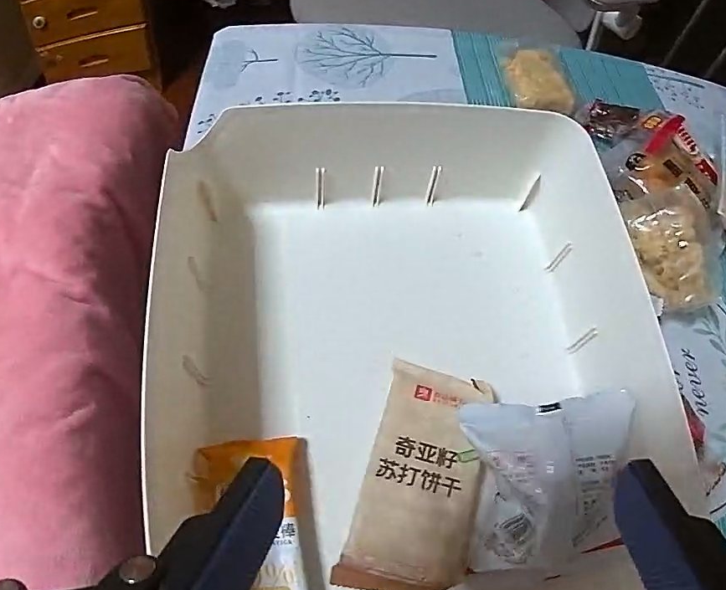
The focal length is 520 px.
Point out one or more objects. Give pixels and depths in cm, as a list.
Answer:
- white pouch (530, 477): 21.1 cm
- white tray (178, 300): 25.2 cm
- tan cracker packet (412, 484): 25.0 cm
- orange oat bar (287, 568): 22.2 cm

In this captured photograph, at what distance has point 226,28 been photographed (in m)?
0.438

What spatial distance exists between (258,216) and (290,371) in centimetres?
10.9

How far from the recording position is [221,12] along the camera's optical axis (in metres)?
1.326

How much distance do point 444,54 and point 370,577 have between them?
0.426 m

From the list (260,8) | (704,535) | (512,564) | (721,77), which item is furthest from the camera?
(260,8)

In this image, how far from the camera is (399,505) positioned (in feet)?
0.804

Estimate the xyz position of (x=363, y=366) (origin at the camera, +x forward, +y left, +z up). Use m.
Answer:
(0.293, 0.000, -0.041)

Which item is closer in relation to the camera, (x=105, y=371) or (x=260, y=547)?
(x=260, y=547)

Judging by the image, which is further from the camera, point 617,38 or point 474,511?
point 617,38

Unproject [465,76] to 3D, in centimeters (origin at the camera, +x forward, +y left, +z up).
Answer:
(42.7, -8.6, 19.8)

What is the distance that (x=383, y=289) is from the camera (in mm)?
317

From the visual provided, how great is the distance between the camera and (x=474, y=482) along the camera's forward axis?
0.251 m

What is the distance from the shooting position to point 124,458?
16.88 inches

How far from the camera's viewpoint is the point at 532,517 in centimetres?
21.3

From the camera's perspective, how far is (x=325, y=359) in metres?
0.294

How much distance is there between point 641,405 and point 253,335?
8.61 inches

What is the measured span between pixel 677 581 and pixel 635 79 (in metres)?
0.543
